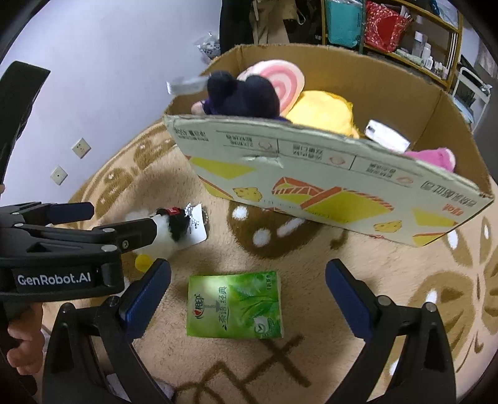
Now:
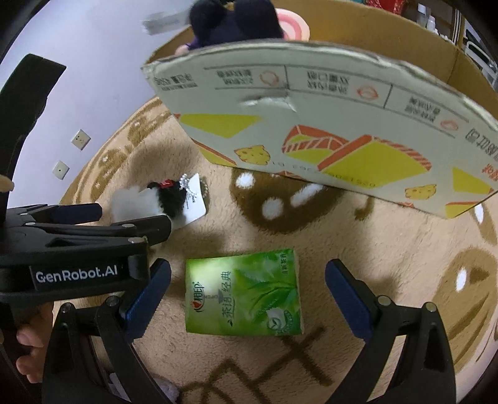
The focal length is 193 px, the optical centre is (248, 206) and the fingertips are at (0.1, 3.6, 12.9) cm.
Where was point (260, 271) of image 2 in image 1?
[250, 287]
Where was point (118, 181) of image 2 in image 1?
[125, 200]
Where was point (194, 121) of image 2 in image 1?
[202, 163]
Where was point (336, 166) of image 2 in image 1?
[315, 206]
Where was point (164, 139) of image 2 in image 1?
[170, 167]
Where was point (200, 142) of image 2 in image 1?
[205, 179]
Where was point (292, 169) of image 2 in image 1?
[279, 206]
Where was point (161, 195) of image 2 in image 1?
[170, 222]
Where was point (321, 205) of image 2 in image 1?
[302, 236]
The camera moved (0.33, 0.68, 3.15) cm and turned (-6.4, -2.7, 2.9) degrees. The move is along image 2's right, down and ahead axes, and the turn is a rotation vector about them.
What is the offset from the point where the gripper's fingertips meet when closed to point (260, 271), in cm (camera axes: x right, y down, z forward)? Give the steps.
Match in image 1: (250, 287)
Lens distortion: small
Without the rotation = (250, 287) rotated by (6.4, 2.7, -2.9) degrees = (262, 262)
Shift in y = 262 − 271 = -9 px, too small to triangulate
Estimated depth ≈ 10.5 cm
Right of the camera ≈ 0.7 cm
Down from the camera ≈ 3.7 cm
Offset = (right, down, depth) − fingertips = (0.7, 3.7, 10.5) − (0.1, 3.6, 12.9) = (0.6, 0.1, -2.4) cm
Between the fingers? yes
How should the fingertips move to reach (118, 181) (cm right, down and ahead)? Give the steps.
Match in image 1: (125, 200)
Lens distortion: too large to triangulate
Estimated depth ≈ 19.5 cm
Right of the camera ≈ -15.9 cm
Down from the camera ≈ -3.1 cm
Offset = (right, down, depth) − fingertips = (-15.9, -3.1, 19.5) − (0.1, 3.6, 12.9) = (-16.0, -6.7, 6.6) cm
Between the fingers? no
